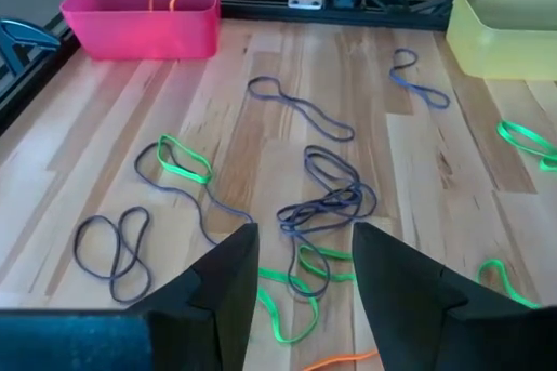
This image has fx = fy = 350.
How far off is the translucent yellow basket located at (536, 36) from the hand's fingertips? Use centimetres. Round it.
About 44cm from the translucent yellow basket located at (536, 36).
